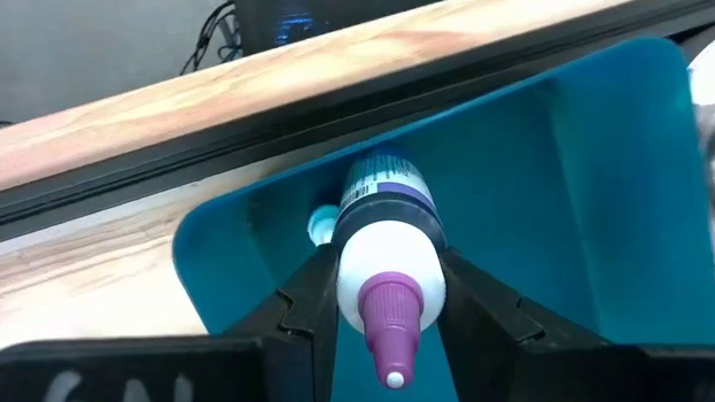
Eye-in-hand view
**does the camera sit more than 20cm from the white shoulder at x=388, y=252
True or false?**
false

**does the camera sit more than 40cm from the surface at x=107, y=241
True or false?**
false

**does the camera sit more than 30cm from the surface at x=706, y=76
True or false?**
false

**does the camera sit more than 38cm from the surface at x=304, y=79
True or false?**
false

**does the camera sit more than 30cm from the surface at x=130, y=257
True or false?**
false

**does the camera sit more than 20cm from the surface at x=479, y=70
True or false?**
false

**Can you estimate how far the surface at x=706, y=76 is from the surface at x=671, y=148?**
5.2cm

